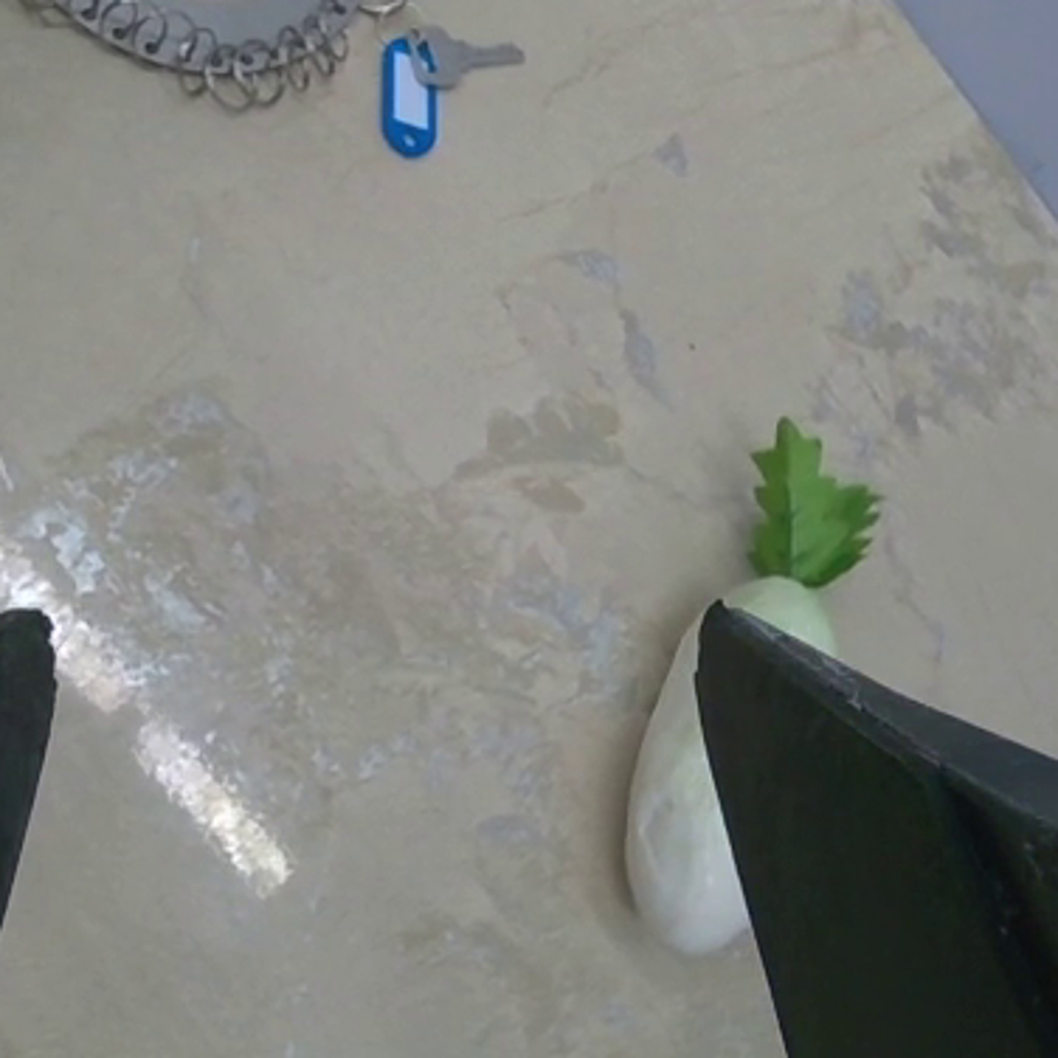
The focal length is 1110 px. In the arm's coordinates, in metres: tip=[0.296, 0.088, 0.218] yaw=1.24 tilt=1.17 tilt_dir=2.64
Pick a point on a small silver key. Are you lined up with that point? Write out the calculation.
Small silver key: at (457, 57)
Going straight down, the gripper lands at: (120, 714)
Gap right in the image ≈ 0.112 m
Gap up in the image ≈ 0.253 m
Image right, in the arm's axes = (cos(yaw), sin(yaw)) = (cos(1.24), sin(1.24)) = (0.325, 0.946)
Image up, in the arm's axes = (-sin(yaw), cos(yaw)) = (-0.946, 0.325)
Move = gap right × image right + gap up × image up = 0.112 × (0.325, 0.946) + 0.253 × (-0.946, 0.325) = (-0.203, 0.188) m
New position = tip + move = (0.296, 0.088) + (-0.203, 0.188) = (0.093, 0.276) m
Length of the move = √((-0.203)² + 0.188²) = 0.277 m
Lined up (within 0.02 m)? 0.277 ≥ 0.02, so no
